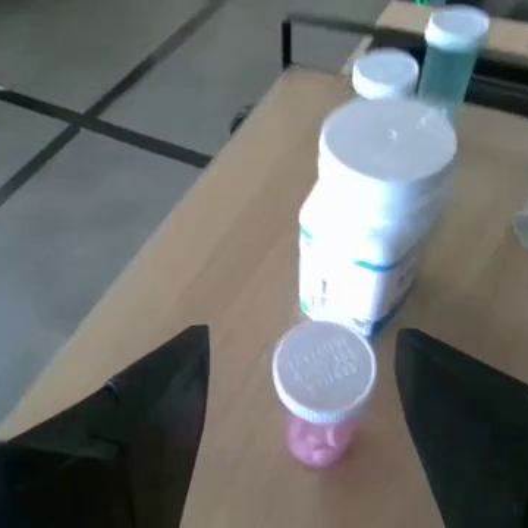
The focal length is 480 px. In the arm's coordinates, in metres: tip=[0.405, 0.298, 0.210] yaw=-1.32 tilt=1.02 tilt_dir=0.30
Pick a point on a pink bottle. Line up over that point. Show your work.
Pink bottle: pixel (319, 396)
Going straight down, the gripper lands at: (313, 374)
Gap right in the image: about 0.001 m
Gap up in the image: about -0.005 m
Image right, in the arm's axes = (cos(yaw), sin(yaw)) = (cos(-1.32), sin(-1.32)) = (0.248, -0.969)
Image up, in the arm's axes = (-sin(yaw), cos(yaw)) = (0.969, 0.248)
Move = gap right * image right + gap up * image up = 0.001 * (0.248, -0.969) + (-0.005) * (0.969, 0.248) = (-0.005, -0.002) m
Target = tip + move = (0.405, 0.298) + (-0.005, -0.002) = (0.400, 0.296) m
Length of the move = sqrt((-0.005)^2 + (-0.002)^2) = 0.005 m
Lined up before moving (within 0.02 m)? 0.005 < 0.02, so yes
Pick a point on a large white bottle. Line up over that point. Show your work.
Large white bottle: pixel (373, 220)
Going straight down, the gripper lands at: (313, 374)
Gap right in the image: about 0.020 m
Gap up in the image: about 0.042 m
Image right, in the arm's axes = (cos(yaw), sin(yaw)) = (cos(-1.32), sin(-1.32)) = (0.248, -0.969)
Image up, in the arm's axes = (-sin(yaw), cos(yaw)) = (0.969, 0.248)
Move = gap right * image right + gap up * image up = 0.020 * (0.248, -0.969) + 0.042 * (0.969, 0.248) = (0.046, -0.009) m
Target = tip + move = (0.405, 0.298) + (0.046, -0.009) = (0.451, 0.289) m
Length of the move = sqrt(0.046^2 + (-0.009)^2) = 0.047 m
Lined up before moving (within 0.02 m)? 0.047 >= 0.02, so no
